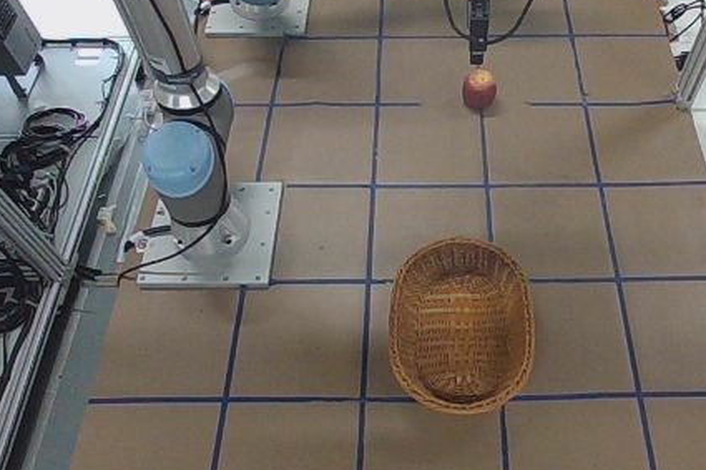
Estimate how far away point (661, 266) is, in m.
1.192
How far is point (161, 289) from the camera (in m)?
1.172
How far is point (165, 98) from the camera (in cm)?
105.9
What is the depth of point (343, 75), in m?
1.474
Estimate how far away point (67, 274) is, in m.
1.991
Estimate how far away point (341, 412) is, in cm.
105.4
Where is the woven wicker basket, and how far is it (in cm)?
(462, 331), 110.6 cm
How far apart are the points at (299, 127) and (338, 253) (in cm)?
36.4
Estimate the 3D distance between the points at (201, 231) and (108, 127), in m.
1.500
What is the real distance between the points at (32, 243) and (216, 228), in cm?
105.5
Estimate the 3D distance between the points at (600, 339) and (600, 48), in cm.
81.3
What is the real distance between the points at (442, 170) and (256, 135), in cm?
42.6
